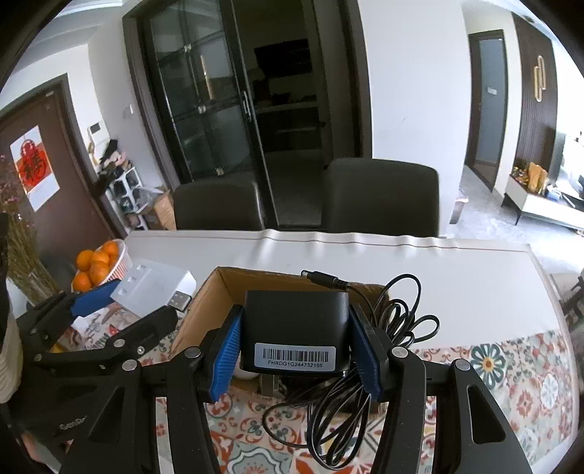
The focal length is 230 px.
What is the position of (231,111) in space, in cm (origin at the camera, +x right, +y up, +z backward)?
(-41.9, 93.0, -124.2)

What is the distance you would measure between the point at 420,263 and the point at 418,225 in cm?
23.5

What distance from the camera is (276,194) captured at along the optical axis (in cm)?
226.9

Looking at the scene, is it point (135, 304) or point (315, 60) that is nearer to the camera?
point (135, 304)

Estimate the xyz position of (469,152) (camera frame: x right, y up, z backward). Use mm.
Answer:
(2646, 1503, -2398)

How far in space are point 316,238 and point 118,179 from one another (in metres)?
1.813

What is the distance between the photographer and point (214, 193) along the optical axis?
2.192 ft

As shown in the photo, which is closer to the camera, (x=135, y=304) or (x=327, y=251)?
(x=135, y=304)

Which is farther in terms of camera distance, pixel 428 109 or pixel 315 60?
pixel 315 60

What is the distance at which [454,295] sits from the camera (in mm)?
371

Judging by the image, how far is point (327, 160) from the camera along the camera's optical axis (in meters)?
1.519

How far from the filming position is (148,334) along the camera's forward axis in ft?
0.330

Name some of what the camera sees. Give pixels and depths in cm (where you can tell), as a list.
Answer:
- denser black adapter (294, 330): 9.9 cm
- limp cord (345, 398)

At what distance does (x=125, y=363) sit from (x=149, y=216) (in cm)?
200.8

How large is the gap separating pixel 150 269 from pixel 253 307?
0.109 meters

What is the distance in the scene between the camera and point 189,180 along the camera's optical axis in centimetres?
167.9

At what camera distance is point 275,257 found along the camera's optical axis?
53.5 centimetres

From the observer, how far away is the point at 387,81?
0.849 m
